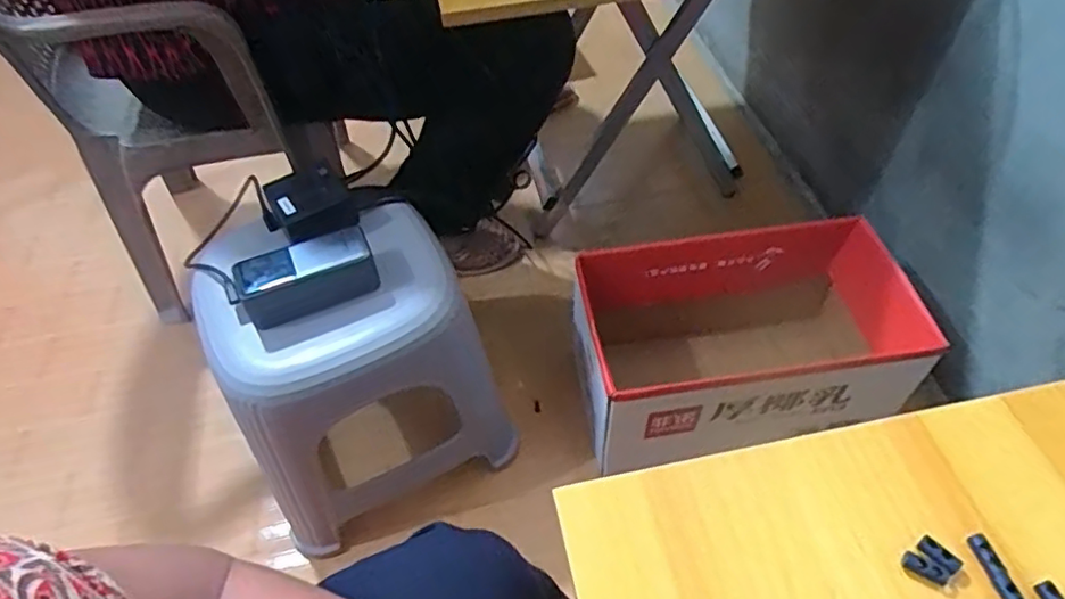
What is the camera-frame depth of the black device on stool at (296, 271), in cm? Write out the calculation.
Edge pixels: (237, 307), (375, 261)
Actual size parallel to the image plane ≈ 14.2 cm
Size in the image = √((375 - 237)² + (307 - 261)²) = 145 px
Focal length ≈ 670 px
Depth = focal length · actual size / size in the image = 670 · 14.2 / 145 = 65.6 cm
